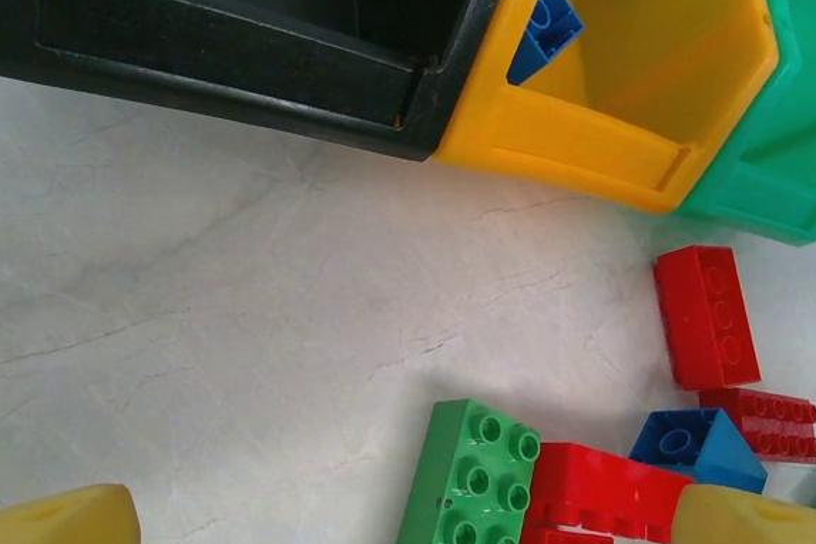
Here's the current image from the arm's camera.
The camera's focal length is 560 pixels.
A point further along the ray from the red brick at (x=601, y=489) past the green eight-stud brick at (x=466, y=531) lies on which side of the green eight-stud brick at (x=466, y=531), left or right? left
Between the red brick at (x=601, y=489) and the green eight-stud brick at (x=466, y=531), which has the smaller pixel column number, counting from the image's left edge: the green eight-stud brick at (x=466, y=531) or the red brick at (x=601, y=489)? the green eight-stud brick
